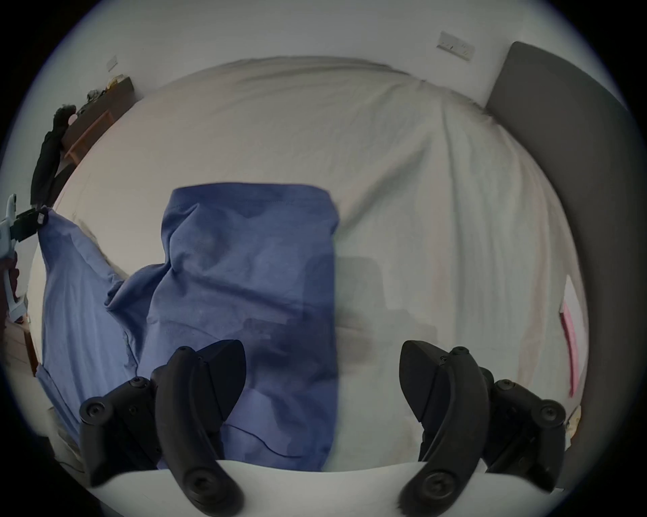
In the real scene, the point at <389, 247> and the point at <396, 131> are separated by 21.2 centimetres, point to point.
The camera is separated from the point at <365, 271> by 14.6 centimetres.
In terms of distance to the camera, between the point at <197, 191> and the point at <328, 344> the larger belongs to the point at <197, 191>.
Out of the point at <396, 131> and the point at <389, 247>, the one further from the camera is the point at <396, 131>.
The distance of the point at <365, 271> from the point at <197, 191> is about 19.8 centimetres.
Relative to the camera, the point at <481, 304> sits at a depth of 13.9 centimetres.
The 3D distance between the point at <328, 344> and the point at <346, 270> comes to 5.7 centimetres.
